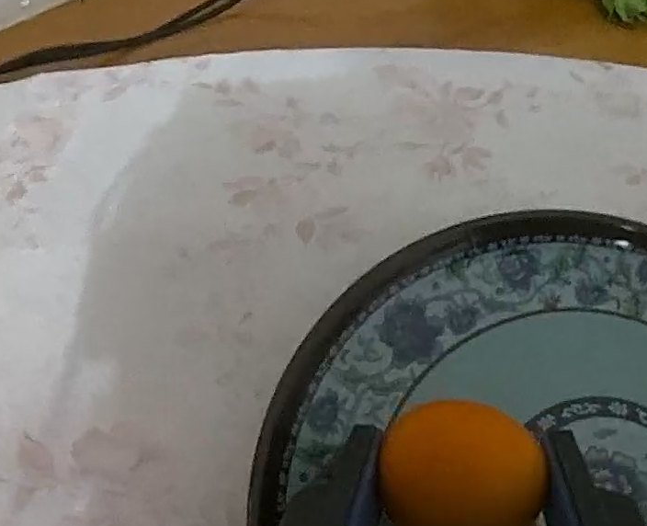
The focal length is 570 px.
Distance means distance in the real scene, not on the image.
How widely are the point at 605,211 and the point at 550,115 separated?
5.8 centimetres

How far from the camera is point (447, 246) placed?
0.152 metres

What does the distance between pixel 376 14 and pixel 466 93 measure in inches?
3.39

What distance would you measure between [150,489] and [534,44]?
0.266m

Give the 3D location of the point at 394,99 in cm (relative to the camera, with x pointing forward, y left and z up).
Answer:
(22.6, -2.7, 6.8)

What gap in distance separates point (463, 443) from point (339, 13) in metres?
0.247

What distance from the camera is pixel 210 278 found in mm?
169

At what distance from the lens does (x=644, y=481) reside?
0.394 ft

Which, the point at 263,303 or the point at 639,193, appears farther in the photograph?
the point at 639,193

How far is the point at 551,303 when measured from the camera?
152 mm

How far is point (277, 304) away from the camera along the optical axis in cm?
16.1

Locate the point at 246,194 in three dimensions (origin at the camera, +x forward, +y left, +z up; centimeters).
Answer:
(19.1, 2.7, 2.3)

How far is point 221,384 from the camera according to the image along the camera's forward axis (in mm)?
147

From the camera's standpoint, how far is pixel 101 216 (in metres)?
0.188

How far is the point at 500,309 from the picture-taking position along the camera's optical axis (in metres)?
0.151

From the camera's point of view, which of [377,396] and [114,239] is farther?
[114,239]

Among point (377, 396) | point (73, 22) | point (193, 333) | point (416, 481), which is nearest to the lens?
point (416, 481)

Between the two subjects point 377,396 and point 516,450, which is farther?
point 377,396

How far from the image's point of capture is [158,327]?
15.8cm

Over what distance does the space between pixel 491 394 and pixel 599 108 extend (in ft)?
0.512

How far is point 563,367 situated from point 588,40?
0.721 ft

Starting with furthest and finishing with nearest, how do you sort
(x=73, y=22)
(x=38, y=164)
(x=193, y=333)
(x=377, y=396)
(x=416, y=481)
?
(x=73, y=22) → (x=38, y=164) → (x=193, y=333) → (x=377, y=396) → (x=416, y=481)

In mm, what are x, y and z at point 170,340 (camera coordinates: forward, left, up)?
(156, 44, -21)
